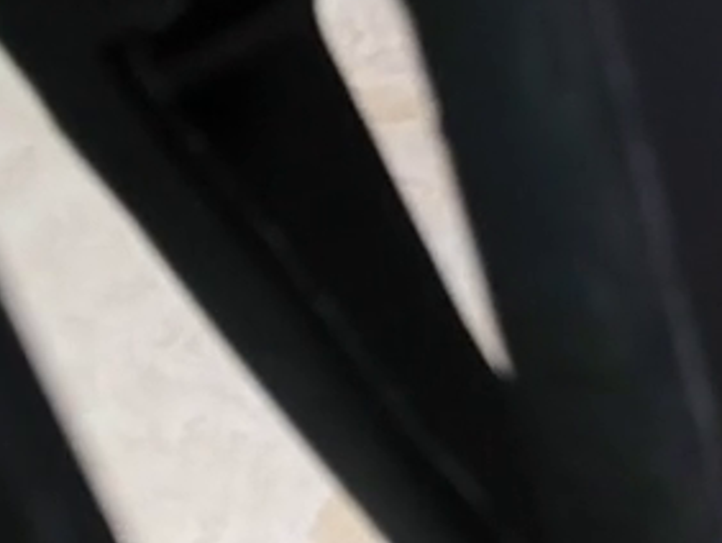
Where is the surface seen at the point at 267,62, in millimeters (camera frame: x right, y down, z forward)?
(-7, -15, 90)

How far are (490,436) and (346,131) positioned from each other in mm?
24

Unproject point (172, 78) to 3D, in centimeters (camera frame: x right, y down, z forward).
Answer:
(-1.3, -1.3, 8.6)

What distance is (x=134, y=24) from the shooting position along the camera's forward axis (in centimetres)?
7.9

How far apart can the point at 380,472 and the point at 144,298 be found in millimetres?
268

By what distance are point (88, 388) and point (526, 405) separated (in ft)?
0.911

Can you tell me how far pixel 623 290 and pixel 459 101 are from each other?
0.011m

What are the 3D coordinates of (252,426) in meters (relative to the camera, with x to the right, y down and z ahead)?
(-0.026, 0.037, 0.311)

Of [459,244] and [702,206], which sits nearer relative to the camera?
[702,206]

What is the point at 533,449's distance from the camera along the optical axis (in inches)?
2.43

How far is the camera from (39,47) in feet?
0.273

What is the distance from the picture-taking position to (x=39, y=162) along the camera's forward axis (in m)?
0.381

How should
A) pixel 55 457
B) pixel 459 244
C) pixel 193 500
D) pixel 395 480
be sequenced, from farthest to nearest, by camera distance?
1. pixel 459 244
2. pixel 193 500
3. pixel 395 480
4. pixel 55 457

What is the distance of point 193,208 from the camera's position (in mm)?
83

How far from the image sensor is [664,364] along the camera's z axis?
2.22 inches

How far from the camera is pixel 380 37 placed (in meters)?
0.388

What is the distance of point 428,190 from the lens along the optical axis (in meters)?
0.347

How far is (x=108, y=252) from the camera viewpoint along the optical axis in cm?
35.3

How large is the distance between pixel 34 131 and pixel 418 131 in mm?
118

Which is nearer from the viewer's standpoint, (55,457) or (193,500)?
(55,457)

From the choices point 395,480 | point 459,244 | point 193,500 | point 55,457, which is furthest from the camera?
point 459,244

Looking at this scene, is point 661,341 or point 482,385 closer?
point 661,341

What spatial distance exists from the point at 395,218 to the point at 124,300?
10.32 inches
